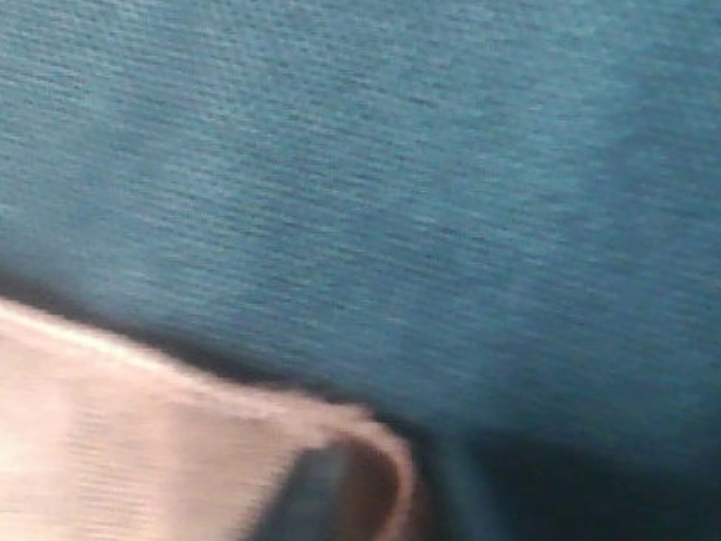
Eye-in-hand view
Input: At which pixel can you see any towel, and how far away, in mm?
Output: [8, 531], 134 mm
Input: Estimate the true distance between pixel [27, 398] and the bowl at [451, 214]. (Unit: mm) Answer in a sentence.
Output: I can't see the bowl here.
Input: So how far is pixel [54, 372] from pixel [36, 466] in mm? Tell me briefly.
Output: Estimated: 14 mm.
